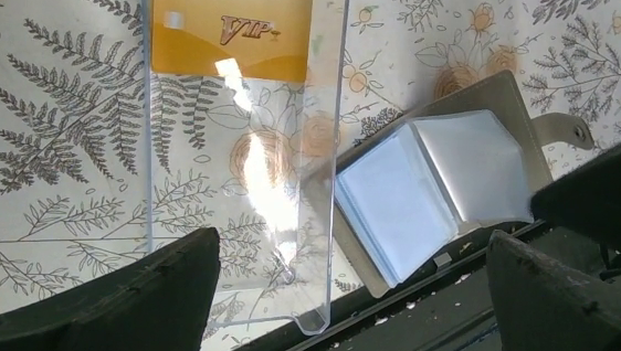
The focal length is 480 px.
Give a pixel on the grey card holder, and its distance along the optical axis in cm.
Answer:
(438,184), 34.4 cm

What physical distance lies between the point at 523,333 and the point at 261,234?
21.7 cm

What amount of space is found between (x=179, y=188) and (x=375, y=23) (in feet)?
0.523

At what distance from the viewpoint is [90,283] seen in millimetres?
101

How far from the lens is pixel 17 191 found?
266mm

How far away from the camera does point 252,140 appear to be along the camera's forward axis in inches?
11.68

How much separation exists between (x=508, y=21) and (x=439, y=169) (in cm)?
11.9

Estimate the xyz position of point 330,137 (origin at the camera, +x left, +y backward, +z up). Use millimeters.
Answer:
(-14, -310, 25)

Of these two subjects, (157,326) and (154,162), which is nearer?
(157,326)

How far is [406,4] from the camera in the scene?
30.7 cm

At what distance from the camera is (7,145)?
0.260m

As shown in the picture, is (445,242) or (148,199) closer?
(148,199)

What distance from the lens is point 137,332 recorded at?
98mm

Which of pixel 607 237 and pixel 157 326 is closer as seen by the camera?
pixel 157 326

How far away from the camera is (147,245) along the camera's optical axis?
29.1 cm

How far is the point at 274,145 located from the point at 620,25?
30.1cm

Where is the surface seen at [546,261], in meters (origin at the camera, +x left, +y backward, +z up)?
(-0.056, -0.107, -0.020)

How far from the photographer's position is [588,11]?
1.153ft

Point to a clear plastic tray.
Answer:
[239,162]
